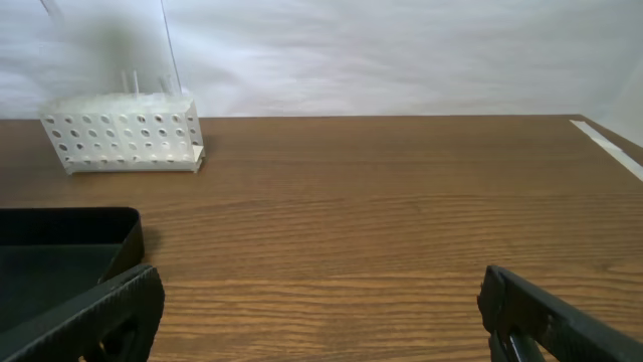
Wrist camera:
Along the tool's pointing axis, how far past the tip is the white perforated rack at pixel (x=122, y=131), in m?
0.302
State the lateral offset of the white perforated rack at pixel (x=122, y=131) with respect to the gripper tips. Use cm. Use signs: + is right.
-27.6
